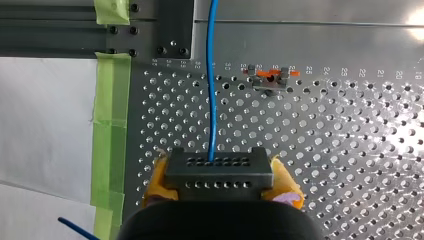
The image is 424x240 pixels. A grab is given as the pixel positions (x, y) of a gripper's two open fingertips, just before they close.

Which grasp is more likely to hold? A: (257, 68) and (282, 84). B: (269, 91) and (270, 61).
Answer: B

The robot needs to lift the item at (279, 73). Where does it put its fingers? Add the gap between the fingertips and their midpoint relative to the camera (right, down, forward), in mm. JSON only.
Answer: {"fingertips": [[269, 95], [273, 57]], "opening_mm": 30, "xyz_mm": [47, -42, 244]}

